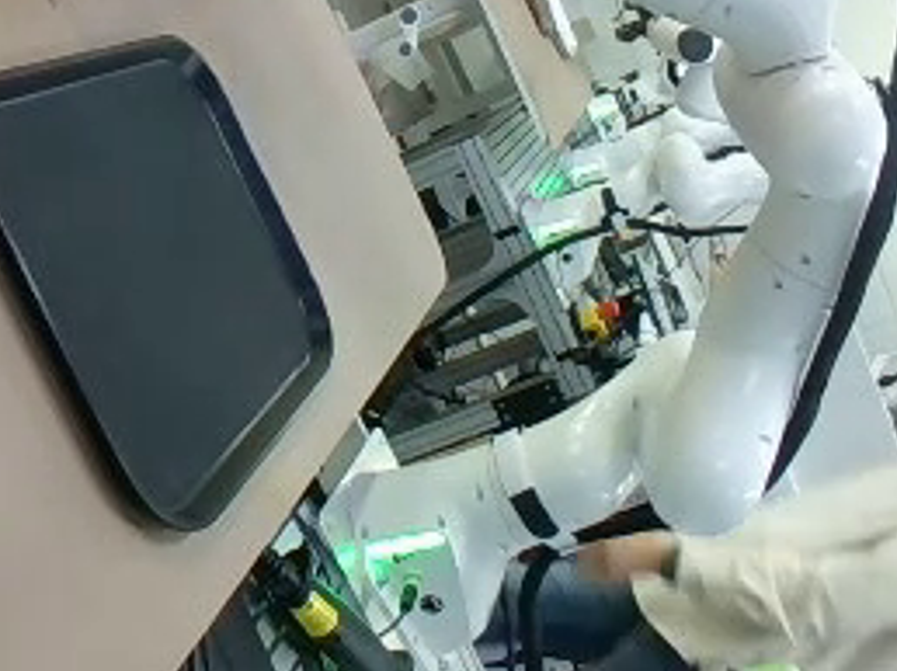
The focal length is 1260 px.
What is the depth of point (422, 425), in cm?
292.2
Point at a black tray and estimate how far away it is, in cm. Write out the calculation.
Pixel: (126, 206)
Edge pixels: (57, 60), (253, 467)
Span in pixels = √((253 − 57)² + (467 − 60)²) = 452 px
Actual span ≈ 26.5 cm
Depth = focal length × actual span ÷ span in pixels = 1260 × 26.5 ÷ 452 = 73.9 cm
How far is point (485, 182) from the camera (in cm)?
275.3
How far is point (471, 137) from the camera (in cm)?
305.2
